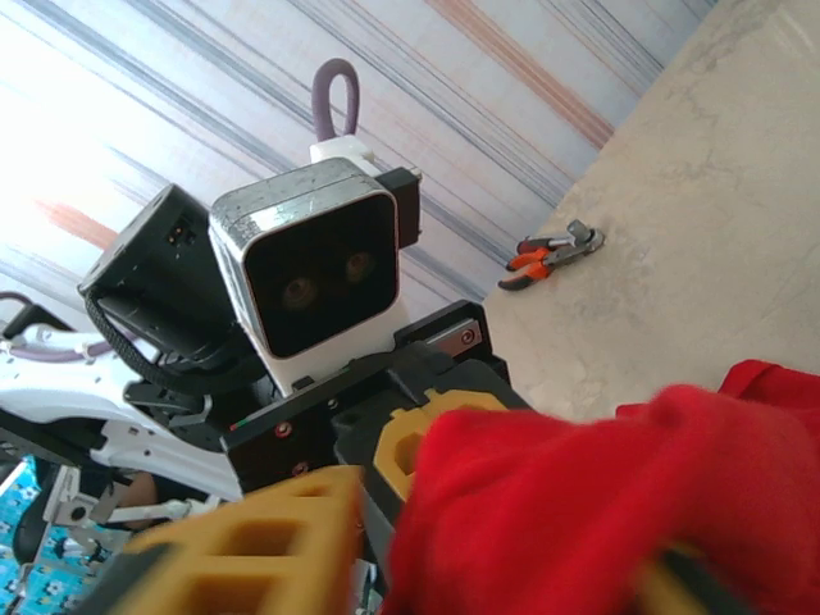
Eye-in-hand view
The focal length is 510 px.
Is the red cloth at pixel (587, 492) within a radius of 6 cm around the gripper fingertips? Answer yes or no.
yes
